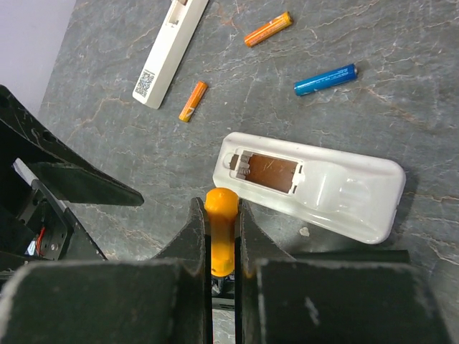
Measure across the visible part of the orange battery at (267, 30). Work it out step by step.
True span: about 4.4 cm
Opposite edges: (245, 43), (291, 16)
Apparent span = sqrt((291 - 245)^2 + (43 - 16)^2) = 53 px
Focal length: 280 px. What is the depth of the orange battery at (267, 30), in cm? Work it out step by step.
Distance from the camera = focal length * true span / apparent span = 280 * 4.4 / 53 = 23.2 cm
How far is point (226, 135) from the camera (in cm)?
25.2
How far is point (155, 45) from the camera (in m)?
0.312
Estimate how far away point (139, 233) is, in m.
0.304
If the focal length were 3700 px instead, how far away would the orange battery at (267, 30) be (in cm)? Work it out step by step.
Distance from the camera = focal length * true span / apparent span = 3700 * 4.4 / 53 = 307.2 cm
